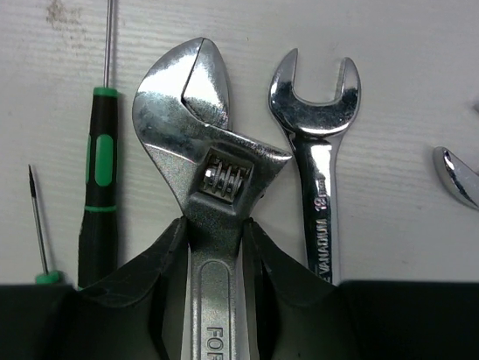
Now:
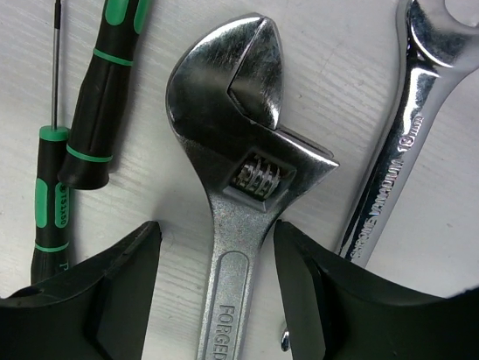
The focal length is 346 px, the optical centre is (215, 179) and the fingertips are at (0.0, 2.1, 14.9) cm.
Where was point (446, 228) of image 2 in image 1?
[403, 265]
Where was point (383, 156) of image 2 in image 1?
[308, 219]
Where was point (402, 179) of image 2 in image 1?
[334, 233]
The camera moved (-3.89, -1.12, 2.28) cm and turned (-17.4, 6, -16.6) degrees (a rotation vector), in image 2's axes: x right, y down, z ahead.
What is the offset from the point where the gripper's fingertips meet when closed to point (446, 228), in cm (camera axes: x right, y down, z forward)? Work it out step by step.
Same point in image 1: (403, 265)
Lens distortion: small
With the camera's turn undone = (403, 265) rotated by (17.4, -6, 16.6) degrees = (337, 198)
Disparity in x = 337 - 446 = -109 px
Pixels from centre = 337 - 215 = 122 px
Depth = (focal length × move right - pixels from centre × move ahead) / disparity = (346 × (-3.89) - 122 × 2.28) / (-109) = (-1345.94 - 278.16) / (-109) = -1624.1 / (-109) = 14.9 cm
Right of the camera ≈ 10.1 cm
Down from the camera ≈ 2.1 cm
Offset = (right, down, depth) - fingertips = (10.1, 2.1, 14.9) - (0.0, 2.1, 14.9) = (10.1, 0.0, 0.0) cm
Between the fingers? no
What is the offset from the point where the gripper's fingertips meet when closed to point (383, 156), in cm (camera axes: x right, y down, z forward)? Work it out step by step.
Same point in image 1: (308, 219)
Lens distortion: small
With the camera's turn undone = (308, 219) rotated by (17.4, -6, 16.6) degrees = (271, 134)
Disparity in x = 271 - 383 = -112 px
Pixels from centre = 271 - 215 = 56 px
Depth = (focal length × move right - pixels from centre × move ahead) / disparity = (346 × (-3.89) - 56 × 2.28) / (-112) = (-1345.94 - 127.68) / (-112) = -1473.62 / (-112) = 13.2 cm
Right of the camera = (x - centre x) × depth / focal length = (383 - 215) × 13.2 / 346 = 6.4 cm
Down from the camera = (y - centre y) × depth / focal length = (156 - 179) × 13.2 / 346 = -0.9 cm
Offset = (right, down, depth) - fingertips = (6.4, -0.9, 13.2) - (0.0, 2.1, 14.9) = (6.4, -3.0, -1.7) cm
Between the fingers? no
